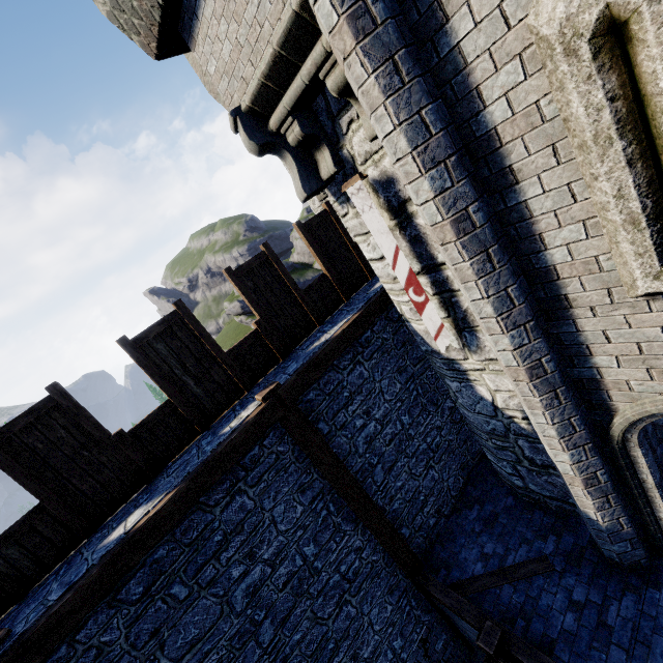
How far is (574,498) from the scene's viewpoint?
4.86 m

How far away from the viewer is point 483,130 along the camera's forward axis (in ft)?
10.2

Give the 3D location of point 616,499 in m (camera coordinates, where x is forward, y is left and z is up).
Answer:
(4.52, -3.89, -2.29)

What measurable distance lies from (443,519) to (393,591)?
181 centimetres

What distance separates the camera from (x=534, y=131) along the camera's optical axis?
2.88 m

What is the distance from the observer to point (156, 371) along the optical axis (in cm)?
540

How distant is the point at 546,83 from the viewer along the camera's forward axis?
8.65ft

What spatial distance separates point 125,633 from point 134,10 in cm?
768

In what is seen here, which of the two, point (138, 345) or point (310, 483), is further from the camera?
point (310, 483)

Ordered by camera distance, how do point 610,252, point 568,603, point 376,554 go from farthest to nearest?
point 376,554, point 568,603, point 610,252

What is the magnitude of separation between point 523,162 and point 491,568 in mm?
6775

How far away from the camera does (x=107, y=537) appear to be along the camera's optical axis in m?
4.45

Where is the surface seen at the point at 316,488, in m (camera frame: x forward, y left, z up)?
(5.74, 0.26, -2.72)

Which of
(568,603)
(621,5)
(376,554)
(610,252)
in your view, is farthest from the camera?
(376,554)

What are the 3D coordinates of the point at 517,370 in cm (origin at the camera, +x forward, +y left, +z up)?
(397, -223, -47)

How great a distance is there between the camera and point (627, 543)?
4.80 metres

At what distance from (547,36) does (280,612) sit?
754 centimetres

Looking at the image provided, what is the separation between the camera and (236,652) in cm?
485

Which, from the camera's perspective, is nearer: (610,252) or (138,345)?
(610,252)

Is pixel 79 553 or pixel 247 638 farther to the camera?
pixel 247 638

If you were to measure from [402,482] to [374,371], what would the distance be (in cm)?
237

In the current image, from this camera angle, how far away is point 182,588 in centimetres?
454

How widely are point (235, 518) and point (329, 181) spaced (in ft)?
16.9
